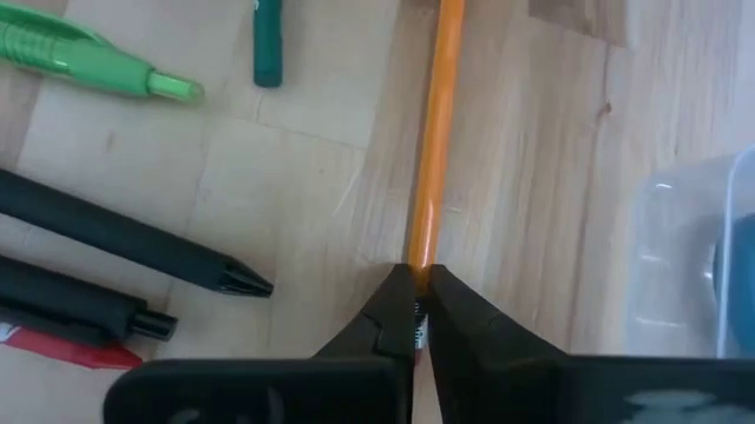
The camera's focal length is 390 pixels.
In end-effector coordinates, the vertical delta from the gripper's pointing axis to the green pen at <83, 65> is 5.7 centimeters up.
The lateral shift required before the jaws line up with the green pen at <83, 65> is 8.3 centimeters left.
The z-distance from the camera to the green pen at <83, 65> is 9.3 centimeters.
